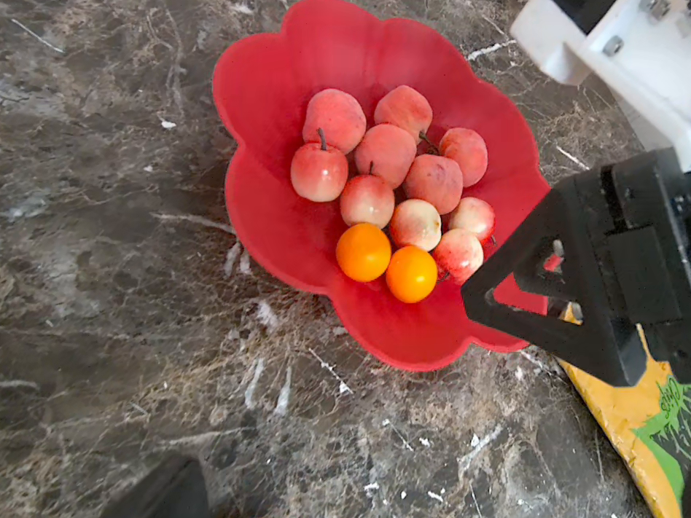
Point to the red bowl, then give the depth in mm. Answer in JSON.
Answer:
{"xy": [279, 102], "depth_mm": 321}

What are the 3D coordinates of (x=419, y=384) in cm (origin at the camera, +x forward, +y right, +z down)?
(31.4, 4.9, 7.3)

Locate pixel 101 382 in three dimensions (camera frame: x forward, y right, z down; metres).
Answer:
(0.254, -0.106, 0.050)

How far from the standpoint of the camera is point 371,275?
11.92 inches

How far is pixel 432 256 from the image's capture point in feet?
1.094

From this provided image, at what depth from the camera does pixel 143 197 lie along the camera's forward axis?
0.292 m

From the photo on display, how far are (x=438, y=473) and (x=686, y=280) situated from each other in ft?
0.691

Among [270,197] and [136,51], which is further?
[136,51]

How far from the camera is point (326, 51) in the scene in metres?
0.341

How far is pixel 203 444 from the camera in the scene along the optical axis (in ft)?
0.851

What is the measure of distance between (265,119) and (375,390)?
0.546ft

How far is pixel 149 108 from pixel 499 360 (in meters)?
0.273

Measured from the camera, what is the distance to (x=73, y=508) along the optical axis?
23.5 centimetres

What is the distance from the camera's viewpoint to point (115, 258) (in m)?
0.275

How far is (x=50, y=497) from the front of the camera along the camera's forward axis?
9.19 inches

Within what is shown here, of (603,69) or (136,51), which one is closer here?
(603,69)

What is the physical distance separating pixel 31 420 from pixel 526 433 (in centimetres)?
27.2

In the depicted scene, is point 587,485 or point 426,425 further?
point 587,485
